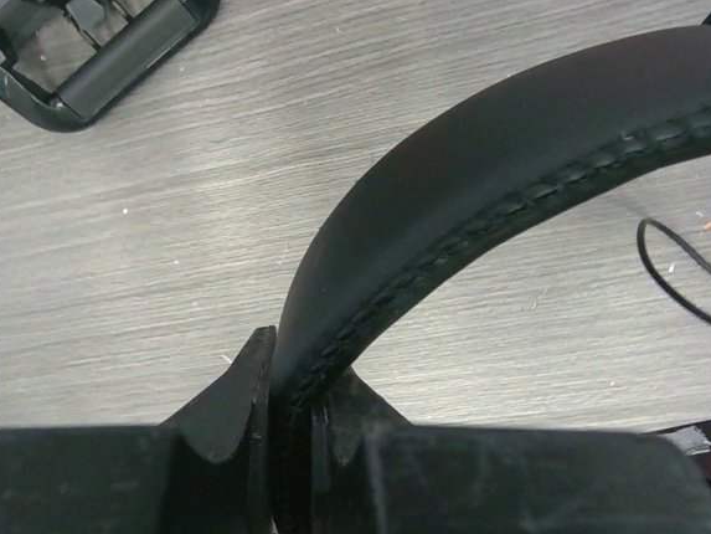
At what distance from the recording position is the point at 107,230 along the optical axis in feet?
1.096

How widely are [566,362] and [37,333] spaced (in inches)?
14.03

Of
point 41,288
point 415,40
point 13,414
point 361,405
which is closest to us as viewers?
point 361,405

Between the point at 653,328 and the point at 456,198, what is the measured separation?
0.314m

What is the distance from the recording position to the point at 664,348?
0.344 meters

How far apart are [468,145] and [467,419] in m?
0.310

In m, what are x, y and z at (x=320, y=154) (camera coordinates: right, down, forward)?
(-0.021, -0.066, 0.318)

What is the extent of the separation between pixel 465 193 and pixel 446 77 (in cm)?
25.0

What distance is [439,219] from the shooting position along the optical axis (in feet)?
0.252

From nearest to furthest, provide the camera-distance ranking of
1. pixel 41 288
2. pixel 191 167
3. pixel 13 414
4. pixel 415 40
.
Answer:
pixel 415 40, pixel 191 167, pixel 41 288, pixel 13 414

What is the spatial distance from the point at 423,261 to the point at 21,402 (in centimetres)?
40.5

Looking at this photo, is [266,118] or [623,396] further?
[623,396]

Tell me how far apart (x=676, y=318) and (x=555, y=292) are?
0.073 meters

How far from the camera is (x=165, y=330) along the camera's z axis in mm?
352

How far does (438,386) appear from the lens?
14.03 inches

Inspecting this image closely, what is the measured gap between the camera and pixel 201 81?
12.13 inches

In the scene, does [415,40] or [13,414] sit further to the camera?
[13,414]

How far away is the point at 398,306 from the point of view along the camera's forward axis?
0.081 metres

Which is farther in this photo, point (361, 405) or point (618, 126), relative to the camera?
point (361, 405)

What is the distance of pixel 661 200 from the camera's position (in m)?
0.320

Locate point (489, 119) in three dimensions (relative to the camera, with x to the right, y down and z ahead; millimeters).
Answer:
(20, -22, 83)

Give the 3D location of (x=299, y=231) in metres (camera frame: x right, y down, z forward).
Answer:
(-0.035, -0.022, 0.331)

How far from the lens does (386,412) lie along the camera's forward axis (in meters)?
0.091
